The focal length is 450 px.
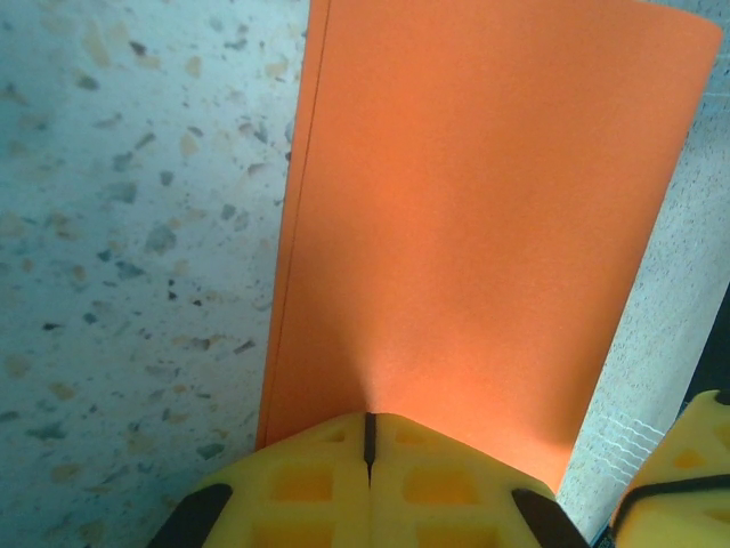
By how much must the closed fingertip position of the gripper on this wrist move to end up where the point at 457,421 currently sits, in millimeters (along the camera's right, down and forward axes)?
(23, 4, 22)

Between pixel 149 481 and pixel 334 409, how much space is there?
0.03 metres

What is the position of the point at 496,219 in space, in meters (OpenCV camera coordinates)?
(0.029, -0.012, 0.097)

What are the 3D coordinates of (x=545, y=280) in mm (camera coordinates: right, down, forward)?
(45, 2, 111)

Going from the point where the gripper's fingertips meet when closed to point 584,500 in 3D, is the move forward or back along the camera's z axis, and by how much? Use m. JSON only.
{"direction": "forward", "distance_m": 0.203}

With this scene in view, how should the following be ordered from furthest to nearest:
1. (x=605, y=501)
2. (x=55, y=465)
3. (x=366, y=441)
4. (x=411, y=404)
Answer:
1. (x=605, y=501)
2. (x=411, y=404)
3. (x=366, y=441)
4. (x=55, y=465)

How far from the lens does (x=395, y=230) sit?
8.0cm

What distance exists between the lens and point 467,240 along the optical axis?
9.4 cm

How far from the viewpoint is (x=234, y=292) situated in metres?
0.06

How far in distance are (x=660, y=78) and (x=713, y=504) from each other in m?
0.09

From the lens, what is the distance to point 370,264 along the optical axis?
3.10 inches

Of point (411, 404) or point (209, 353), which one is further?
point (411, 404)

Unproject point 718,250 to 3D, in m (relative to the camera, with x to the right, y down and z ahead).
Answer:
(0.282, -0.018, 0.351)

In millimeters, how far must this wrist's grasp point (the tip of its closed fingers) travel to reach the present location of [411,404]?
13

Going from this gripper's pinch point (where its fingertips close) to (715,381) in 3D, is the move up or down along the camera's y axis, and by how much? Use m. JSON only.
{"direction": "down", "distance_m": 0.101}

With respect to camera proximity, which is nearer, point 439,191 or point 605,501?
point 439,191

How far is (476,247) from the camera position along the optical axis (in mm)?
96

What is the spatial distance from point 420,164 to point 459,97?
14 mm

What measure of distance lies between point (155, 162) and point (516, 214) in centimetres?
7.6

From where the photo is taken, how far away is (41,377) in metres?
0.05

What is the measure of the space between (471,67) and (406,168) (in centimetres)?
2.2

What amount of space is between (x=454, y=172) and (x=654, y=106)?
0.203ft

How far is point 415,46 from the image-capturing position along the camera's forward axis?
0.230ft

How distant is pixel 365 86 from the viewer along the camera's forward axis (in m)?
0.07

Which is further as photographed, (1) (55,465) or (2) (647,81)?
(2) (647,81)

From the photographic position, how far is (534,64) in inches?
3.43

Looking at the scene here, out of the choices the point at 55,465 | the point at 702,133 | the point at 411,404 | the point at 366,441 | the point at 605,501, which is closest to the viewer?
the point at 55,465
